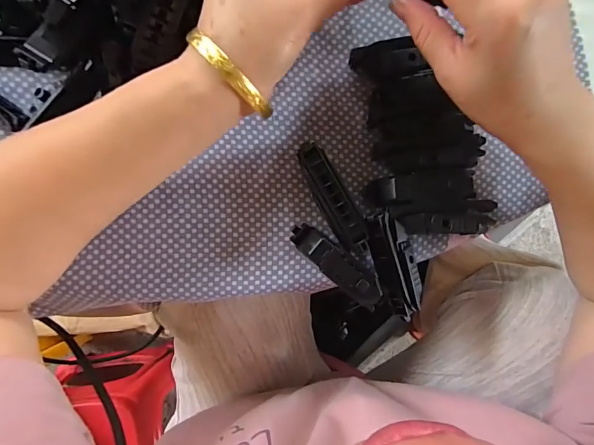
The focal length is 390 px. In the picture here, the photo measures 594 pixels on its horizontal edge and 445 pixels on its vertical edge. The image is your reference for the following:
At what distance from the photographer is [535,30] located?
0.18m

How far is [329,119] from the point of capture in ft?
0.94

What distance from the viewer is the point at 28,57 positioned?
248mm

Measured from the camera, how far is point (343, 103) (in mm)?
288

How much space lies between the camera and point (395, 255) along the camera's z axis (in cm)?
25.3

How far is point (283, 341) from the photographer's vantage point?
365mm

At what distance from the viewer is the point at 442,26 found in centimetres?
22.0

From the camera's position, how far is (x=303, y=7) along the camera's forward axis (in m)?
0.20

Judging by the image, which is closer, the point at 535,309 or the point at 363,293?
the point at 363,293

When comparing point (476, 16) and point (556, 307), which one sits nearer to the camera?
point (476, 16)

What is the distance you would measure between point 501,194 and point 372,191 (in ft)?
0.33

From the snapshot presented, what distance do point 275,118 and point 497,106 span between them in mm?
145

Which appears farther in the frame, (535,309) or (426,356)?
(426,356)

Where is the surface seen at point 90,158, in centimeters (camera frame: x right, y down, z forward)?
(-10.4, -3.1, 21.7)

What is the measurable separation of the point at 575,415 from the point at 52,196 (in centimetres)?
33.9

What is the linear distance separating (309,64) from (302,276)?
15.9 centimetres

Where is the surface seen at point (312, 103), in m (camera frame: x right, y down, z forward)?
(0.013, -0.082, 0.286)

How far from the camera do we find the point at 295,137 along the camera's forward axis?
28.3 centimetres

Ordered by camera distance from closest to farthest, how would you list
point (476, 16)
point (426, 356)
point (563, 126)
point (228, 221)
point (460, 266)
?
point (476, 16)
point (563, 126)
point (228, 221)
point (426, 356)
point (460, 266)

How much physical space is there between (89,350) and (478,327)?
3.314 ft

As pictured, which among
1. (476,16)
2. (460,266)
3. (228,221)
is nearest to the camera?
(476,16)

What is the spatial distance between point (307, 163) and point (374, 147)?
0.190 feet

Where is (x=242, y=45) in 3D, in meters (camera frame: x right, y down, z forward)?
(-0.024, -0.083, 0.199)
